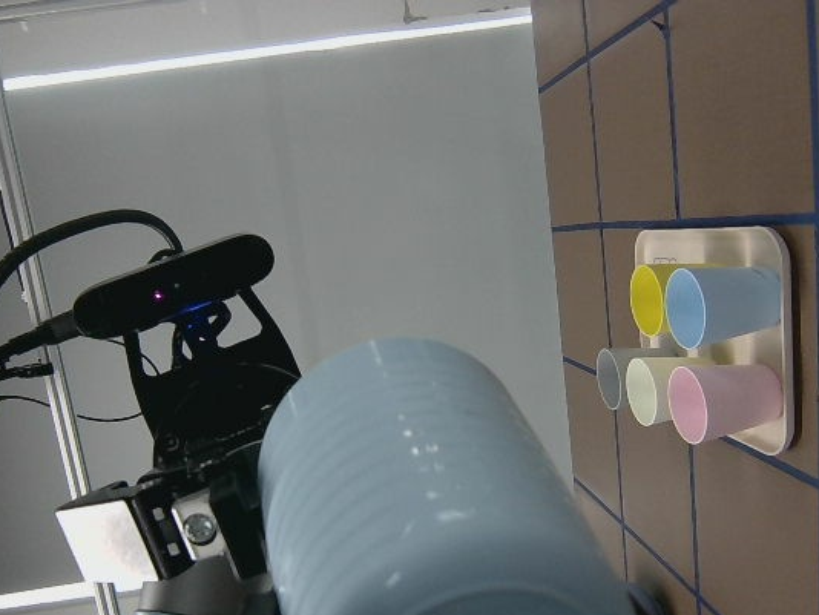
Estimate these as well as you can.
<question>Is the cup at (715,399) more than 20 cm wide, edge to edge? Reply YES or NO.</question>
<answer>NO</answer>
